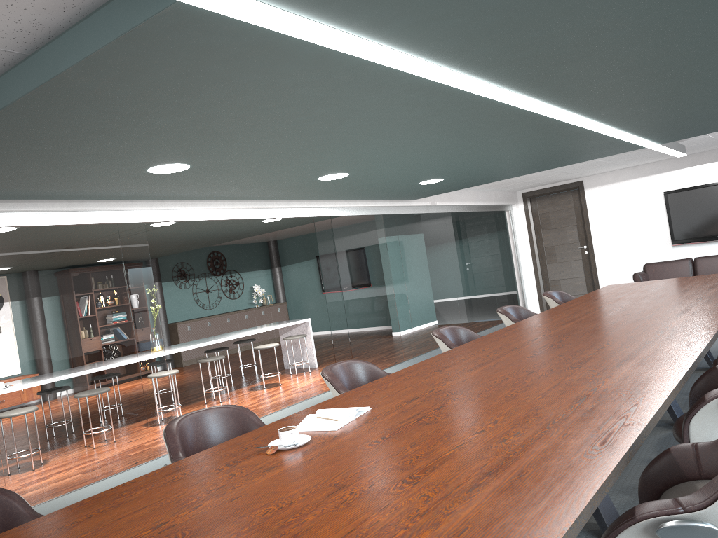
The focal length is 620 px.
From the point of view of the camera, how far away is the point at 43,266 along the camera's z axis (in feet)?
13.6

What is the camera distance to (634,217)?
963 cm

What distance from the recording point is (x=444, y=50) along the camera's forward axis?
237cm

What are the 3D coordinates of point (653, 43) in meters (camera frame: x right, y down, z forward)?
(1.28, -0.98, 2.70)

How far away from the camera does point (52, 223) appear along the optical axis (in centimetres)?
423

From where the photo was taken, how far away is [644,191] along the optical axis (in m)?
9.51

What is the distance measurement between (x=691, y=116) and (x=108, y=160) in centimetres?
419

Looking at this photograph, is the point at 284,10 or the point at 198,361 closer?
the point at 284,10

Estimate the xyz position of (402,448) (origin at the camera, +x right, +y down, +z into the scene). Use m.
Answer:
(0.13, 0.53, 1.85)

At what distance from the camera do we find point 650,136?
5487 mm

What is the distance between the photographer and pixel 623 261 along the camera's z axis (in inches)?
385

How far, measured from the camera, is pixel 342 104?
2904mm

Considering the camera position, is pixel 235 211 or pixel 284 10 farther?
pixel 235 211

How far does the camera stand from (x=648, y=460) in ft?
11.0

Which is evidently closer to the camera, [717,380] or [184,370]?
[717,380]

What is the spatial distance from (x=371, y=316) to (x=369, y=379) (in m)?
3.57

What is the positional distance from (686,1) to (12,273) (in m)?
3.96

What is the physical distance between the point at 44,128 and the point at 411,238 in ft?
18.8

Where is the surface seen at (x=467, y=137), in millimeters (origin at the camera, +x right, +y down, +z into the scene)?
(735, -892, 4220)

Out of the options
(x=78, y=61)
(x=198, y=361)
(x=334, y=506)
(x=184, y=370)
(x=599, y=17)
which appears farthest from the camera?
(x=184, y=370)

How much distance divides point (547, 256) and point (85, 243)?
8.00 metres

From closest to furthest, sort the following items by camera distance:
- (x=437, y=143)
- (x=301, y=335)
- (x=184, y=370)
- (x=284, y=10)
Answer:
(x=284, y=10) → (x=437, y=143) → (x=301, y=335) → (x=184, y=370)

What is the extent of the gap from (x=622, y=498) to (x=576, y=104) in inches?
86.8
